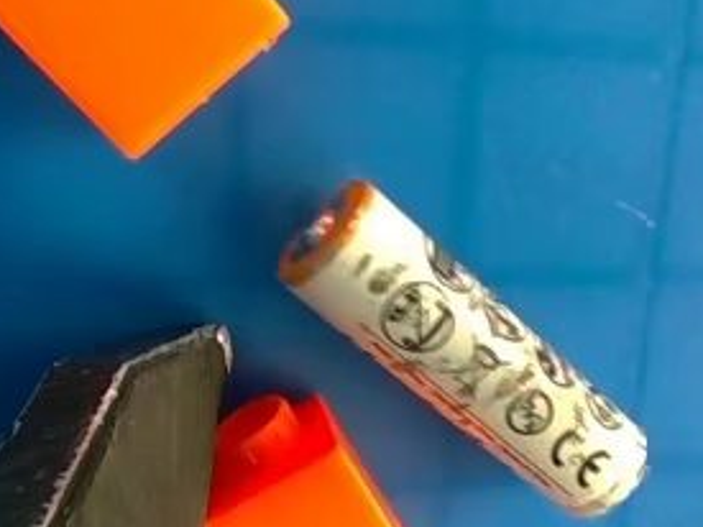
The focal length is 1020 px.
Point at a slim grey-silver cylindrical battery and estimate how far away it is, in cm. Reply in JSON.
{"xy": [461, 346], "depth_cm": 10.9}
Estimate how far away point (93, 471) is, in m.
0.073
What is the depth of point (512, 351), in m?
0.112
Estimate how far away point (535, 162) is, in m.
0.120
